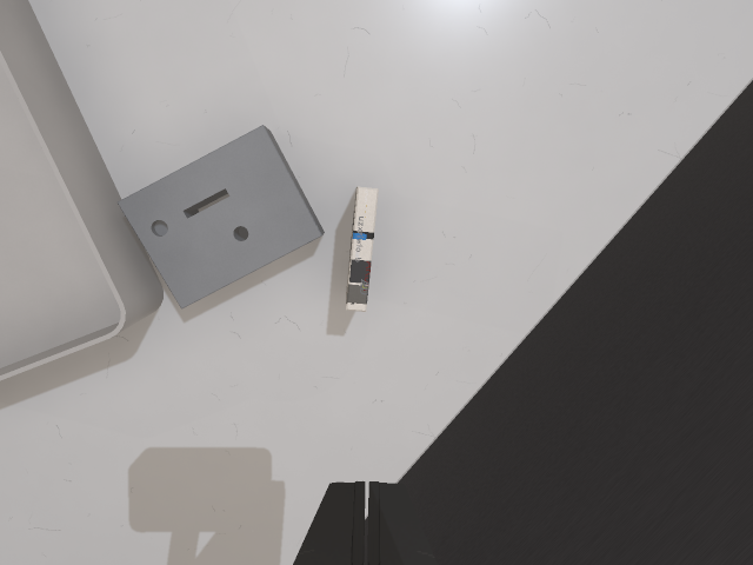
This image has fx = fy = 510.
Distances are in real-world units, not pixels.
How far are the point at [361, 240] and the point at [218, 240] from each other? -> 8 centimeters
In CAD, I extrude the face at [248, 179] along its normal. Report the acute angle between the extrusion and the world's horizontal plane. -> 90°
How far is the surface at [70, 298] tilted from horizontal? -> 0°
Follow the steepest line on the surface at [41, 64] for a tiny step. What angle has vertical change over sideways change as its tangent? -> 90°
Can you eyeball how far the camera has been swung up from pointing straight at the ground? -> 10°
